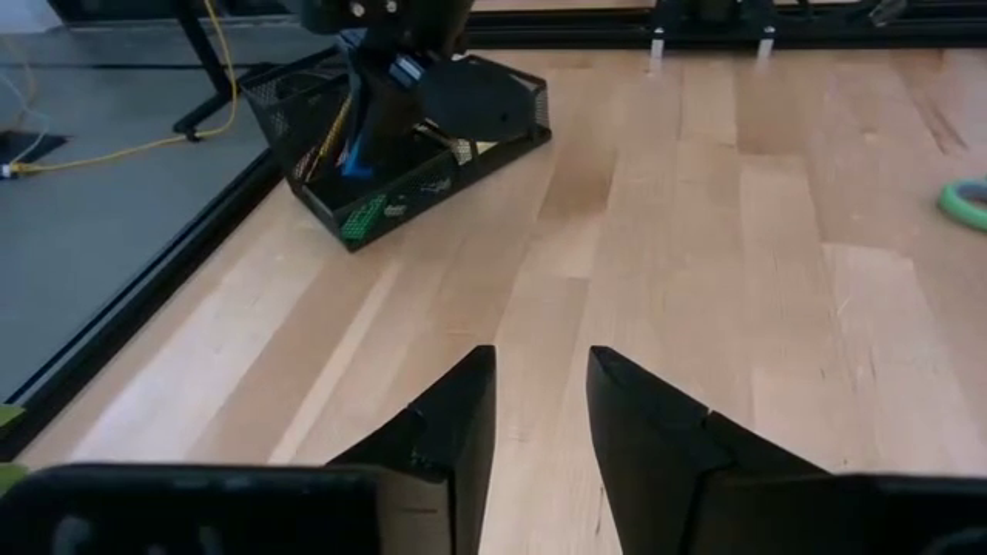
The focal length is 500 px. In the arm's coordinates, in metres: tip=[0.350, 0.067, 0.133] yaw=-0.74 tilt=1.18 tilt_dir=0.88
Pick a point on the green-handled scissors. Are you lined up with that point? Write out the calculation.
Green-handled scissors: pixel (964, 191)
Going straight down, the gripper lands: below the image
Gap right in the image ≈ 0.284 m
Gap up in the image ≈ 0.215 m
Image right, in the arm's axes = (cos(yaw), sin(yaw)) = (cos(-0.74), sin(-0.74)) = (0.738, -0.674)
Image up, in the arm's axes = (-sin(yaw), cos(yaw)) = (0.674, 0.738)
Move = gap right * image right + gap up * image up = 0.284 * (0.738, -0.674) + 0.215 * (0.674, 0.738) = (0.355, -0.033) m
Target = tip + move = (0.350, 0.067) + (0.355, -0.033) = (0.705, 0.034) m
Length of the move = sqrt(0.355^2 + (-0.033)^2) = 0.357 m
Lined up (within 0.02 m)? 0.357 >= 0.02, so no
